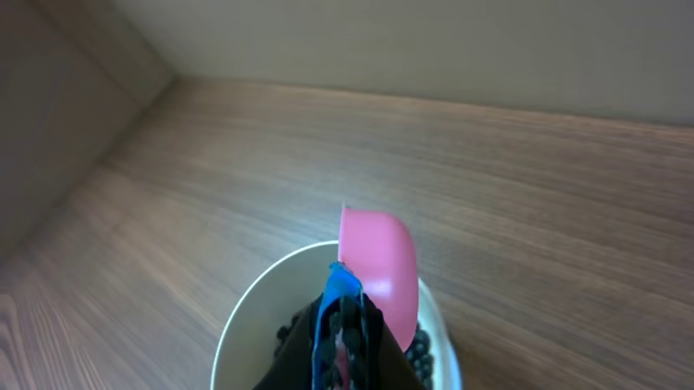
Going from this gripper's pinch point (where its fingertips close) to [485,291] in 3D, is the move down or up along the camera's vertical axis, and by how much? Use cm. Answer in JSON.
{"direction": "down", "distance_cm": 5.0}

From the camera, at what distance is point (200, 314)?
1.370ft

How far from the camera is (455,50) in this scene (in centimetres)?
38.4

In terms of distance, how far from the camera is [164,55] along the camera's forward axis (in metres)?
0.793

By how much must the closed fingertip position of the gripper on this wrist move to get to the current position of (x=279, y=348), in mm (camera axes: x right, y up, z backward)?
(-54, -96, -202)

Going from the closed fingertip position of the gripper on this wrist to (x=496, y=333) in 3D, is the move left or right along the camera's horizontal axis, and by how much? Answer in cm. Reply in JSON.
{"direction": "right", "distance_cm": 12.5}

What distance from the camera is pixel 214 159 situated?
1.915 feet

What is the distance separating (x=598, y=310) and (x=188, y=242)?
475mm

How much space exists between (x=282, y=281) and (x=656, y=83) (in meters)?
0.364

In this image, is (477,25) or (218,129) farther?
(218,129)

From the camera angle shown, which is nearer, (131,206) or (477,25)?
(477,25)

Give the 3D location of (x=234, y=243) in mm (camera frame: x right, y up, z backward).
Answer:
(-142, -64, -460)

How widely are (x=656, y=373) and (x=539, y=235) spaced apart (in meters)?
0.120

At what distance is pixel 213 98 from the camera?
0.705m

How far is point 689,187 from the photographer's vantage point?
287 millimetres

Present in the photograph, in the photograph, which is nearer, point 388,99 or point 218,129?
point 388,99

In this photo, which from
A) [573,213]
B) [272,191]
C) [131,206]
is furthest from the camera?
[131,206]

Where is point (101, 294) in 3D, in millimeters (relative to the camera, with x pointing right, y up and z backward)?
(-355, -147, -512)

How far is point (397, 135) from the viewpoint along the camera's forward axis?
17.66 inches

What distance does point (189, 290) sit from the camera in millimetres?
446

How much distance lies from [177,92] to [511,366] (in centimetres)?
81.3

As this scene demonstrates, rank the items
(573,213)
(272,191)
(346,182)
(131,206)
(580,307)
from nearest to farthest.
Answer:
1. (580,307)
2. (573,213)
3. (346,182)
4. (272,191)
5. (131,206)

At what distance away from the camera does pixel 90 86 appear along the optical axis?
0.714m

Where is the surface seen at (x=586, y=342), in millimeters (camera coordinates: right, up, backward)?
(180, -110, -258)

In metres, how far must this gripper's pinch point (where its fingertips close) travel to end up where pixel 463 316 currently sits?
0.242

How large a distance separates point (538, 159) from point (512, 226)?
8.1 centimetres

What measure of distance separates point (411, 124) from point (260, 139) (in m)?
0.246
